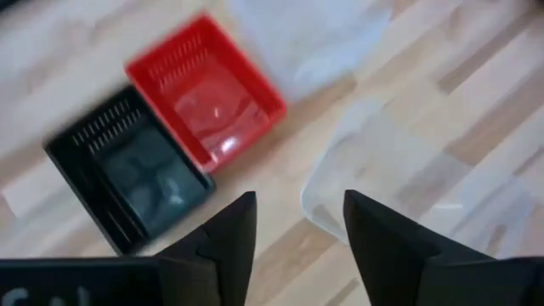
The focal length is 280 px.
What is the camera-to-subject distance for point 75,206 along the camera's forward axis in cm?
34.1

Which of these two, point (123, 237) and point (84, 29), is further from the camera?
point (84, 29)

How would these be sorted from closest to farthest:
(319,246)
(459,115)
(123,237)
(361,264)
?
(361,264)
(123,237)
(319,246)
(459,115)

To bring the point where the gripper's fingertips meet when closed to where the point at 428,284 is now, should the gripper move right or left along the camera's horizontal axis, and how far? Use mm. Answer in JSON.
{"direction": "right", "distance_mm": 22}

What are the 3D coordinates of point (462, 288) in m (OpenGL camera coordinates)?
(0.033, -0.023, -0.048)

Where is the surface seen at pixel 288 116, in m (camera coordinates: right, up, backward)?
(0.019, 0.052, -0.367)

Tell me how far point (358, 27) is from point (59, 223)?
47.5 cm

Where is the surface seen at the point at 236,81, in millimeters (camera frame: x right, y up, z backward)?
(-50, 98, -361)

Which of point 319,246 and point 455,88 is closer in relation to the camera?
point 319,246

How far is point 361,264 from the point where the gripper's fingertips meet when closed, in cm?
3.2

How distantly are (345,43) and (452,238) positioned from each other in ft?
0.955

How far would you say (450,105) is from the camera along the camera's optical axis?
37.0 centimetres

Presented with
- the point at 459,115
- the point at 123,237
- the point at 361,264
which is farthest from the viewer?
the point at 459,115

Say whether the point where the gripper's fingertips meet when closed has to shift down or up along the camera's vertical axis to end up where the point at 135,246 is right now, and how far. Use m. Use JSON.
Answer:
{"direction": "down", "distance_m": 0.077}

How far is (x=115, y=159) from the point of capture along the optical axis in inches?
13.72

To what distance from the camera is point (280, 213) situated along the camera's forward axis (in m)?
0.340

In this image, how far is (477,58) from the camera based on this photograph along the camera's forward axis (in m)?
0.386

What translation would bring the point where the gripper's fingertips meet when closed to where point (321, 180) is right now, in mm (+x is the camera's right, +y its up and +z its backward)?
(50, -12, -239)

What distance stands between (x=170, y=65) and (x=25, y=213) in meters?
0.259

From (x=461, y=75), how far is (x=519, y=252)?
9.34 inches

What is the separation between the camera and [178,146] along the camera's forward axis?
1.137 ft

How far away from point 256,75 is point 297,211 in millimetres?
169

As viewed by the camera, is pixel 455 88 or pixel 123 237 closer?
pixel 123 237

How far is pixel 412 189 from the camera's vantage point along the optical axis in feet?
1.135

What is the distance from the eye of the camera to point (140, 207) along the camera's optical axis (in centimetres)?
33.5

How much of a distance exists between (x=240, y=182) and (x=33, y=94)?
31.2 centimetres

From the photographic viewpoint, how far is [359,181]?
0.348 m
